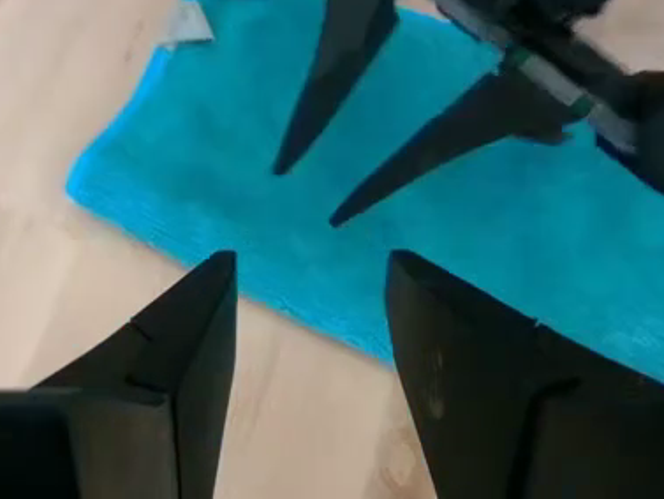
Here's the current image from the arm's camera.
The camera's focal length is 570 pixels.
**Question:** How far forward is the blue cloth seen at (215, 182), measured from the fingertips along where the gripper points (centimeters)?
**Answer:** Looks like 14.0 cm.

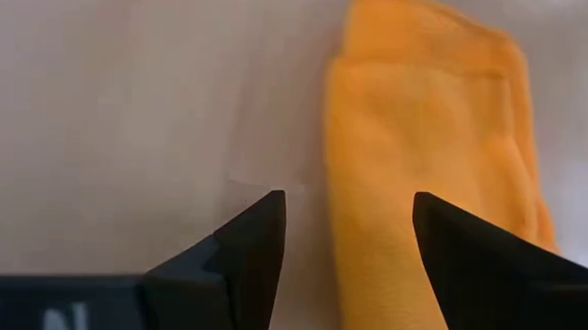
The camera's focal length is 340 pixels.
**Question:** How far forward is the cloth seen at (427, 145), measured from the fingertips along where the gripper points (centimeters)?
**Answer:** Looks like 5.0 cm.

